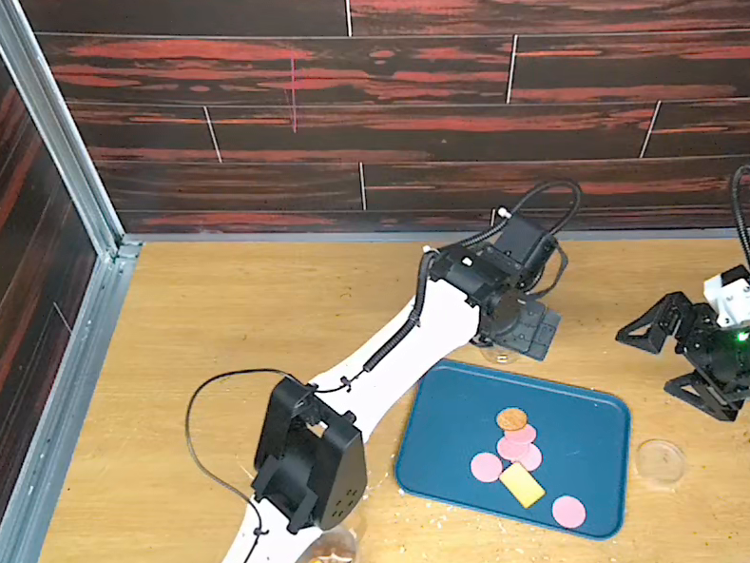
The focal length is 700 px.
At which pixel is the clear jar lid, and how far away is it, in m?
(662, 464), 0.956 m
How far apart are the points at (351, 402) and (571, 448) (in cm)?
46.5
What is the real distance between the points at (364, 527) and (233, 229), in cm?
61.9
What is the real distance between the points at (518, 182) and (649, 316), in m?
0.479
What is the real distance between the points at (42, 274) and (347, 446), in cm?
70.4
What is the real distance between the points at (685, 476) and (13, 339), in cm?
94.7
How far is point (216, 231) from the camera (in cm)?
126.0
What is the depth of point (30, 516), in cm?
93.3
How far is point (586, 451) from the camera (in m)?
0.969
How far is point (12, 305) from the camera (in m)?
0.966
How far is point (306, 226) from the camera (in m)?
1.245
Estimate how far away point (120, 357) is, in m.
1.075
